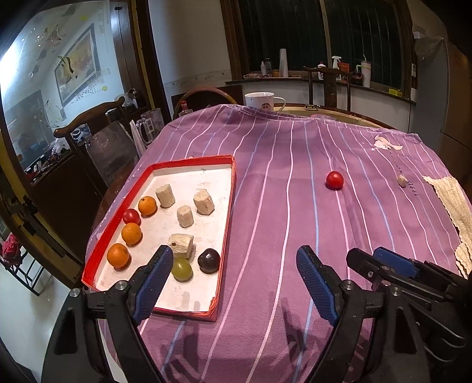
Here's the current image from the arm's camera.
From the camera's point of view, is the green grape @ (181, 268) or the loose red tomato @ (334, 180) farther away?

The more distant is the loose red tomato.

